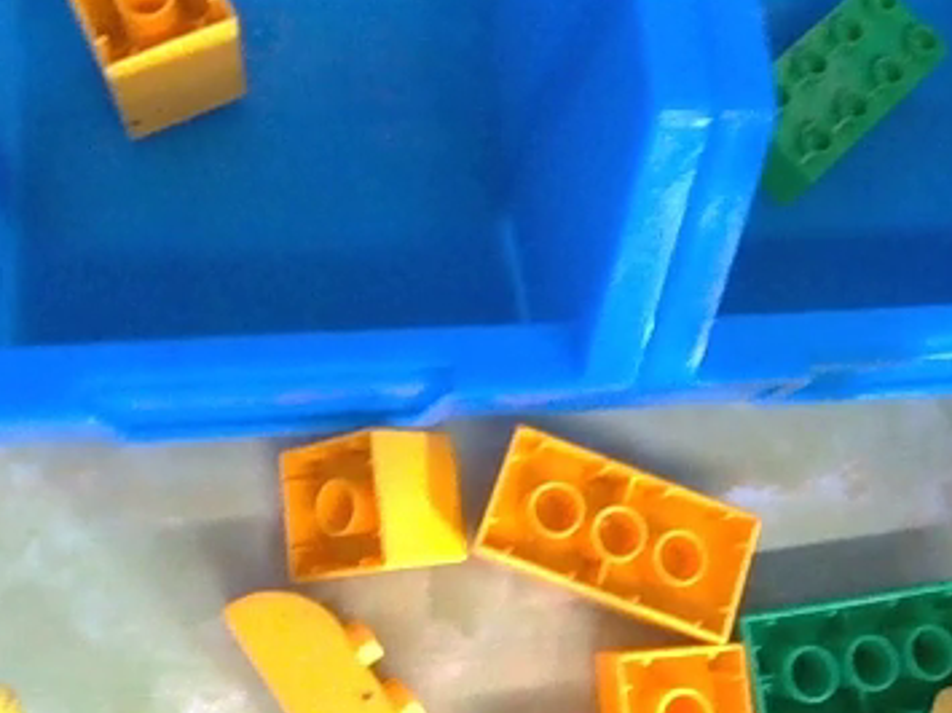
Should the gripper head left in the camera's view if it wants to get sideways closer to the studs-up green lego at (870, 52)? no
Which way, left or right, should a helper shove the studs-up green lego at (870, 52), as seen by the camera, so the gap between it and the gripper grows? right
